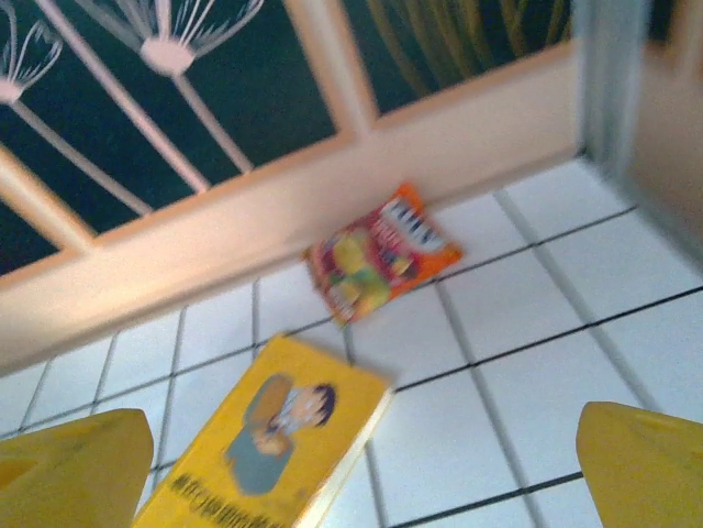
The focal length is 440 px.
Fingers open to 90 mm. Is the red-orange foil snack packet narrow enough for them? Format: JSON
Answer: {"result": false}
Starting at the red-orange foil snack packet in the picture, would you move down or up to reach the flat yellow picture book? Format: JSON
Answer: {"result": "down"}
